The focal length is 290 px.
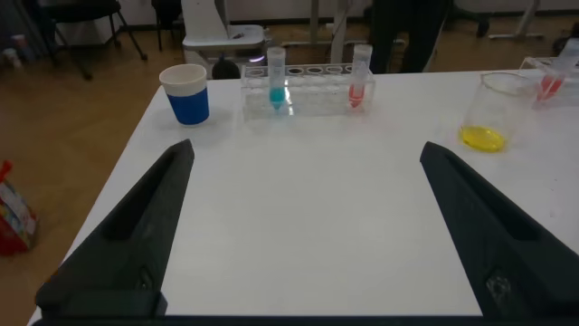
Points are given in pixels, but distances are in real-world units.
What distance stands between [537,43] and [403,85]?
3159 millimetres

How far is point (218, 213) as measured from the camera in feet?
1.262

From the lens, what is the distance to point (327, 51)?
8.706ft

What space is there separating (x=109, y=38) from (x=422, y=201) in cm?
334.9

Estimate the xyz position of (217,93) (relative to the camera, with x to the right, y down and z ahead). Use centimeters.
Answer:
(-14.2, -14.4, 61.7)

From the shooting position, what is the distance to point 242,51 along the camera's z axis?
6.886 feet

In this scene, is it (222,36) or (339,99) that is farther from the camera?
(222,36)

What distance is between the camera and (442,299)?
0.301m

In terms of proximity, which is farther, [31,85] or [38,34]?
[38,34]

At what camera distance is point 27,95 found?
2095mm

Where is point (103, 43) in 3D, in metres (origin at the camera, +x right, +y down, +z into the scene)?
(-1.728, -1.127, 2.761)

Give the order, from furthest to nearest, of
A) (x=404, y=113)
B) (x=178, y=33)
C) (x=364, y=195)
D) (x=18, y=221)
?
(x=178, y=33) > (x=18, y=221) > (x=404, y=113) > (x=364, y=195)

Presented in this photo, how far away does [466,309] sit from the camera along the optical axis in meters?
0.292

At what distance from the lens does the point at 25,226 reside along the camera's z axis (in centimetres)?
113.2

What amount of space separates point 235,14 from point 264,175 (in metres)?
3.266

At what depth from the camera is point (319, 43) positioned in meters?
2.783

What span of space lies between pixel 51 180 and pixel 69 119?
0.588 metres

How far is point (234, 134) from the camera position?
51.1 cm

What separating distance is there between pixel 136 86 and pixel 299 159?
2.127m

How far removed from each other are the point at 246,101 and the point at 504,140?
0.430 meters

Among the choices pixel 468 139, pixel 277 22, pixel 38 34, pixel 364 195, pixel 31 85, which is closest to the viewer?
pixel 364 195

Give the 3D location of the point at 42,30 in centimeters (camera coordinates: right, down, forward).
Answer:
(-188.4, -102.6, 225.4)

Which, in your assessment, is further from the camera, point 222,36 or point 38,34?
point 38,34
